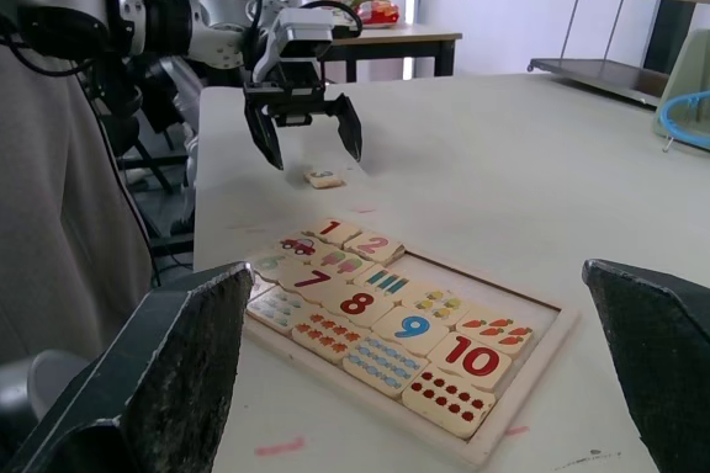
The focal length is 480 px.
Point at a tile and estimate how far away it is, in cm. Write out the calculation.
Position in the image: (441, 397)
Edges: (415, 381), (482, 420)
Size in the image = √((482 - 415)² + (420 - 381)²) = 78 px
Real size ≈ 3.4 cm
Distance from the camera = focal length × real size / size in the image = 480 × 3.4 / 78 = 20.9 cm
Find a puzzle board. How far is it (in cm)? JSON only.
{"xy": [441, 347], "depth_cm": 24.3}
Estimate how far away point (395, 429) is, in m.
0.206
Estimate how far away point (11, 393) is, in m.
0.361
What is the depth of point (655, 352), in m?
0.077
